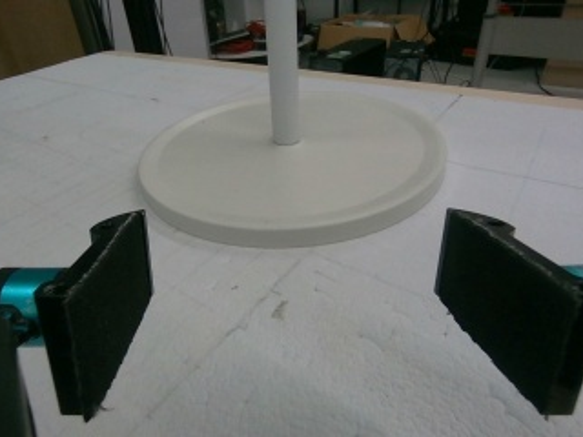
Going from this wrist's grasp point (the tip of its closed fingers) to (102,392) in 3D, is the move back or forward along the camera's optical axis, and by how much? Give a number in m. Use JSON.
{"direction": "back", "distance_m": 0.042}

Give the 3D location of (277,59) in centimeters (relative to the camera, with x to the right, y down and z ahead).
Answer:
(-0.9, -9.8, 24.4)

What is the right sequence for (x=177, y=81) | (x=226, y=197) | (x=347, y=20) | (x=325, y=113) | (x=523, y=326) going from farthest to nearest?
(x=347, y=20)
(x=177, y=81)
(x=325, y=113)
(x=226, y=197)
(x=523, y=326)

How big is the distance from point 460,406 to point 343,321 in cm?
4.9

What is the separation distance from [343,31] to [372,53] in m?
0.49

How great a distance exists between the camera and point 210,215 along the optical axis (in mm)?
210

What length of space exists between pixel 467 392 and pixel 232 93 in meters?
0.36

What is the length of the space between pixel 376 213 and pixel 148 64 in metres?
0.47

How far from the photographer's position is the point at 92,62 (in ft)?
1.94

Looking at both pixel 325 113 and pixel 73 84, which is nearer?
pixel 325 113

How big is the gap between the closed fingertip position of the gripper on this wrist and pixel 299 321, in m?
0.06

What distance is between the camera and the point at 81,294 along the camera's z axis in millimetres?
65

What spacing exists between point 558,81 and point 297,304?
2569mm

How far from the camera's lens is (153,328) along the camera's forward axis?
162 mm

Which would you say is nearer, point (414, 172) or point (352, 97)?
point (414, 172)

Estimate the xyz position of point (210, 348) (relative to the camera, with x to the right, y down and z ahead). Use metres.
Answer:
(-0.032, 0.051, 0.154)

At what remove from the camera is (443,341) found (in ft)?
0.51

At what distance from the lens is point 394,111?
1.024 ft

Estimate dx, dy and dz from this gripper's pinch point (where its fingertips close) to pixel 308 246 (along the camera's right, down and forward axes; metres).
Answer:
(0.011, 0.008, 0.090)

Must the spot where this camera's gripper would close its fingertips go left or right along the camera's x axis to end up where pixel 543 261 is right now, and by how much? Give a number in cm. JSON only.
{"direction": "right", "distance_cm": 4.9}

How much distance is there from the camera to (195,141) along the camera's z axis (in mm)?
291

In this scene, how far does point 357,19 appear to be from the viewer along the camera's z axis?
229.0 centimetres

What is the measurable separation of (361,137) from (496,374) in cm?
17.7

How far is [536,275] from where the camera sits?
0.248 ft

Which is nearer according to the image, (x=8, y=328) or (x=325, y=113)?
(x=8, y=328)

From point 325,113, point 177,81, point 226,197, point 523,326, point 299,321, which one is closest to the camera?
point 523,326

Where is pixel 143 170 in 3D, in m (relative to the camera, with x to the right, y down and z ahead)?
(-0.099, -0.032, 0.256)
